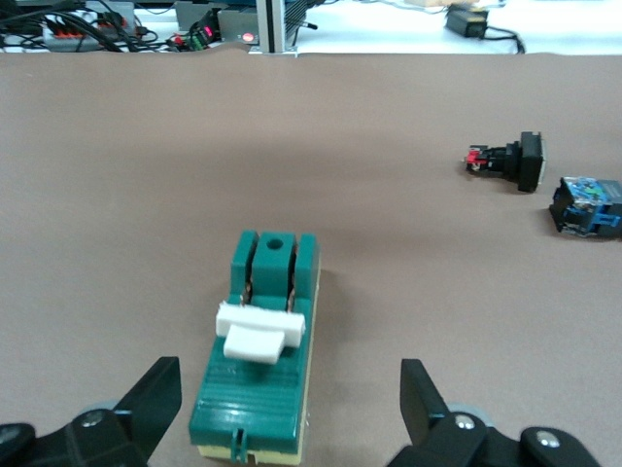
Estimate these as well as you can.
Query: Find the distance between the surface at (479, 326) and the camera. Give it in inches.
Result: 8.5
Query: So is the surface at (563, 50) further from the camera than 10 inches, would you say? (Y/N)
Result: Y
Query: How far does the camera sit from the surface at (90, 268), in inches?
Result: 10.0
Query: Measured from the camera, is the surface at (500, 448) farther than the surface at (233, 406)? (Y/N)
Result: N
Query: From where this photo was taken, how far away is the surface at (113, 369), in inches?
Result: 7.7
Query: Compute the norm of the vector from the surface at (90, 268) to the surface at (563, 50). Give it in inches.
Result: 32.4
